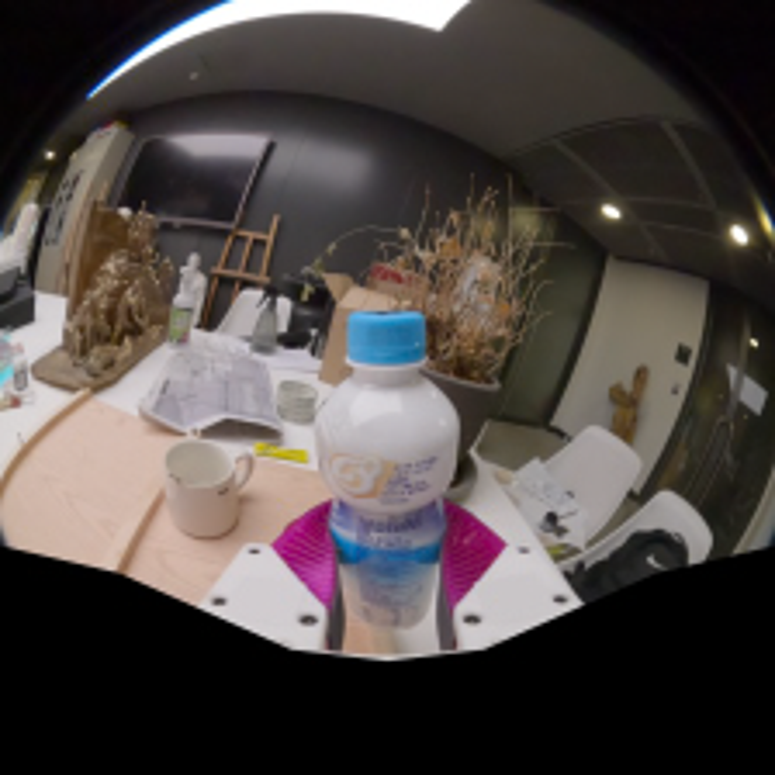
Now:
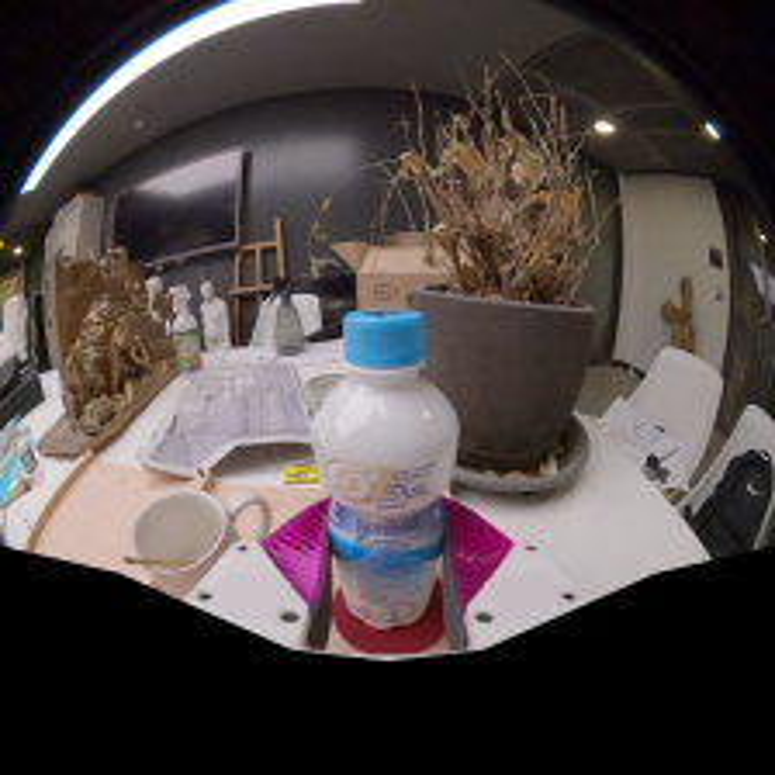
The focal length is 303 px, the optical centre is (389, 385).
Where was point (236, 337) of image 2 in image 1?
[206, 315]
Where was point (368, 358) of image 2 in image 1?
moved
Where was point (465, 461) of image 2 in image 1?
hidden
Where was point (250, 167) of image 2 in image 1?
[270, 156]
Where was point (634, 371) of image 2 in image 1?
[568, 440]
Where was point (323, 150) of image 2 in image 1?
[340, 163]
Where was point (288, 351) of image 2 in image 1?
[262, 350]
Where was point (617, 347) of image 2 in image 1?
[556, 415]
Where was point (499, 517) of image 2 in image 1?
hidden
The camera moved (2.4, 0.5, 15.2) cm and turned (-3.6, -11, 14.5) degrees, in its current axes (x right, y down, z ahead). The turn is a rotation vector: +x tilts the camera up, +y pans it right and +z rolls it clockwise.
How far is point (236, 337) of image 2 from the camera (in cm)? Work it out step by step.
Same point in image 1: (206, 315)
Lens distortion: too large to triangulate
Estimated depth: about 220.7 cm
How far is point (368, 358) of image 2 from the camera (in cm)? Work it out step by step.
Same point in image 1: it moved, so can't triangulate
Estimated depth: about 9.2 cm
